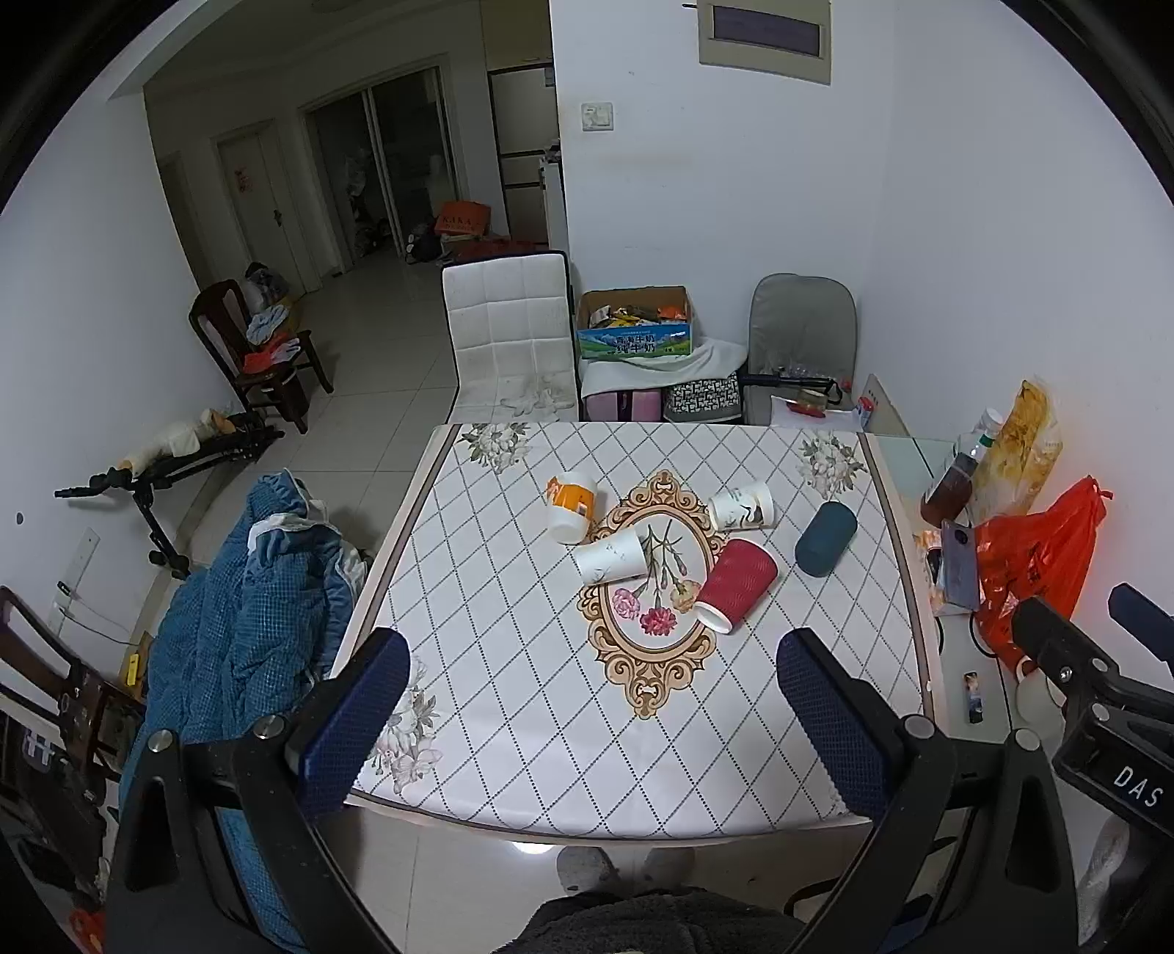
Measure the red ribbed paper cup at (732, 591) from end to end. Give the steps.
Real size ≈ 11.9 cm
Edge pixels: (709, 628), (760, 547)
Apparent size = sqrt((760 - 709)^2 + (628 - 547)^2) = 96 px
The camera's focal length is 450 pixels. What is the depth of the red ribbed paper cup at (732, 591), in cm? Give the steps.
Depth = focal length * real size / apparent size = 450 * 11.9 / 96 = 55.8 cm
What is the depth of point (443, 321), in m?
2.59
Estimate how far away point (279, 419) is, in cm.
207.1
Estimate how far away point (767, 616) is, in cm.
54.8
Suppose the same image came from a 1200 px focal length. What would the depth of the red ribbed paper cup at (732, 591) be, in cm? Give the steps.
Depth = focal length * real size / apparent size = 1200 * 11.9 / 96 = 148.8 cm
